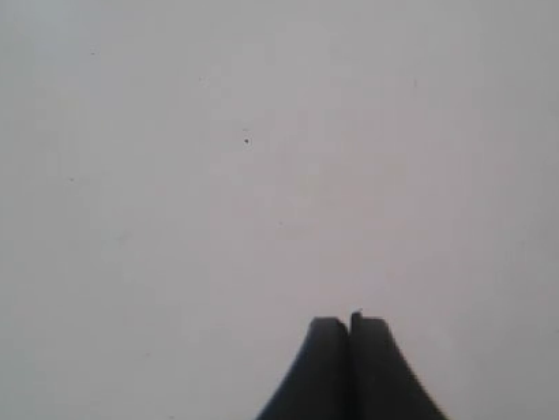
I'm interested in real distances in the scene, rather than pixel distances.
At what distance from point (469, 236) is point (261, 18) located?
0.635 feet

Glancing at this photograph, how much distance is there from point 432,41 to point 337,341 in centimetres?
27.8

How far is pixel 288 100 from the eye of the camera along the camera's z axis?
332 millimetres

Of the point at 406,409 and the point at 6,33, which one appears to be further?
the point at 6,33

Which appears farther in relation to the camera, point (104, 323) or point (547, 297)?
point (104, 323)

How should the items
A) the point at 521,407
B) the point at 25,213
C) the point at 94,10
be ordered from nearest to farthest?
the point at 521,407 < the point at 25,213 < the point at 94,10

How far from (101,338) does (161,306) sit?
0.024m

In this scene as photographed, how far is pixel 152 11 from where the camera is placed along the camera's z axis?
0.404 meters

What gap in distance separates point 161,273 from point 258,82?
121 mm

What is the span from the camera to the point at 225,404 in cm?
23.2

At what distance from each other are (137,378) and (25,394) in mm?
39

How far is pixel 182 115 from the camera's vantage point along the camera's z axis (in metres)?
0.335

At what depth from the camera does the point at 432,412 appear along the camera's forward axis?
0.085 meters

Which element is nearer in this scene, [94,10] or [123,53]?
[123,53]

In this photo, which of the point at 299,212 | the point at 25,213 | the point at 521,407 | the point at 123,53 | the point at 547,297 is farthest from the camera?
the point at 123,53

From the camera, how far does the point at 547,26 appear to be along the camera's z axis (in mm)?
343

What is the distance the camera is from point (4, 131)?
0.345m

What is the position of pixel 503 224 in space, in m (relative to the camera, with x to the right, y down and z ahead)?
(0.089, 0.006, 0.262)

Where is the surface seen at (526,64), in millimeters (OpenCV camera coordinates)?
(123, -72, 325)

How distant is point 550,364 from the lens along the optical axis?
0.222 meters

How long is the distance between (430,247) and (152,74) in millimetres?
184

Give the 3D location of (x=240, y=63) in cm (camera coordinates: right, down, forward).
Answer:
(-2.1, -7.8, 35.8)

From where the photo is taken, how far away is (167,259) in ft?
0.908
